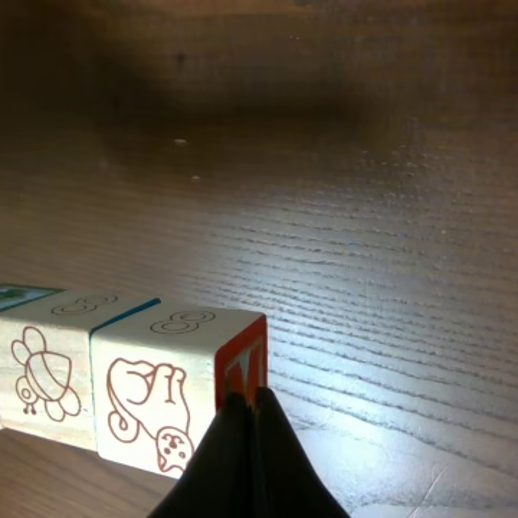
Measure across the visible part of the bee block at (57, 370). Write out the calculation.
Physical size ≈ 3.8 cm
Edge pixels: (40, 435), (80, 290)
Size in the image = √((80 − 40)² + (435 − 290)²) = 150 px
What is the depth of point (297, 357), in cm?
21.2
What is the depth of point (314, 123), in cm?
18.4
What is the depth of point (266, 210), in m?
0.20
